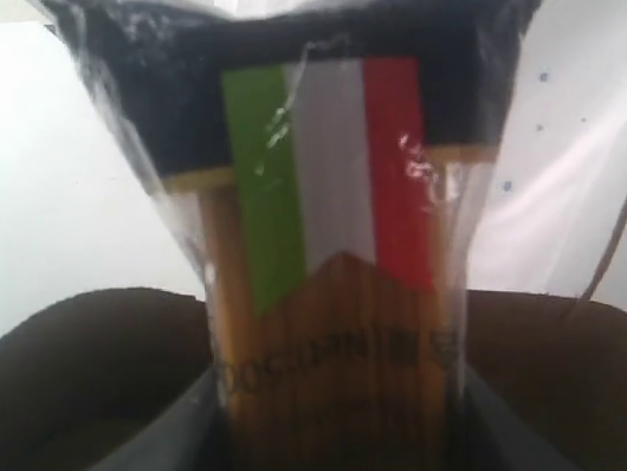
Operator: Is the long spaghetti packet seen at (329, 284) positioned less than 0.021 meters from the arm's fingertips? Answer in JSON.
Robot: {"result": false}
